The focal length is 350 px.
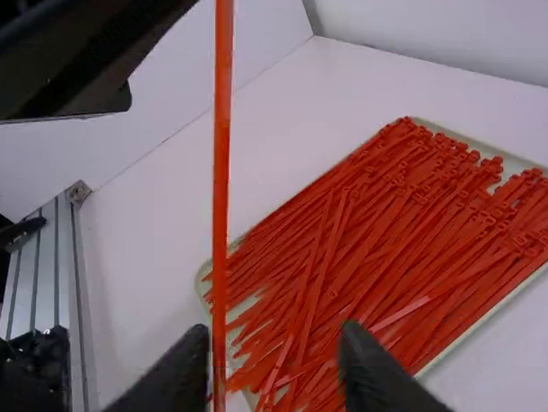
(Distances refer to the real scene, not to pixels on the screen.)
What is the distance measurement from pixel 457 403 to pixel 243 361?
19.3 cm

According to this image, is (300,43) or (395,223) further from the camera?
(300,43)

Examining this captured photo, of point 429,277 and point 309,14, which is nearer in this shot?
point 429,277

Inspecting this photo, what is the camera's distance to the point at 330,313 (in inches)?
13.54

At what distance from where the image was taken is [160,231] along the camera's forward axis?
558mm

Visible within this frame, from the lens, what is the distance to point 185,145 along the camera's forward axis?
71.7cm

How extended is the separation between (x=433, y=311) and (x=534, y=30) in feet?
1.246

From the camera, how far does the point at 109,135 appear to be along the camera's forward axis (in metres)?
0.713

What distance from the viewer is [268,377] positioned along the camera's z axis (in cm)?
32.6

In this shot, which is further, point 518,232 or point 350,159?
point 350,159

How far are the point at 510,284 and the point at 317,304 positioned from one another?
17.1 centimetres

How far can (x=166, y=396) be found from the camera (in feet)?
0.194

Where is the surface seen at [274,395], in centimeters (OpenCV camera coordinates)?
(0.0, 17.3, 31.7)

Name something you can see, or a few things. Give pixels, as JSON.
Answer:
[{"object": "strap", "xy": [221, 172]}]

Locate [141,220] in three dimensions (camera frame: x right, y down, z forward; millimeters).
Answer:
(-227, 25, 600)

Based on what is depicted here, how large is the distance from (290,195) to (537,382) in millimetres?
326

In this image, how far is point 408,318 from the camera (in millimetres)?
312

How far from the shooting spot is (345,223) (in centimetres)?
40.6
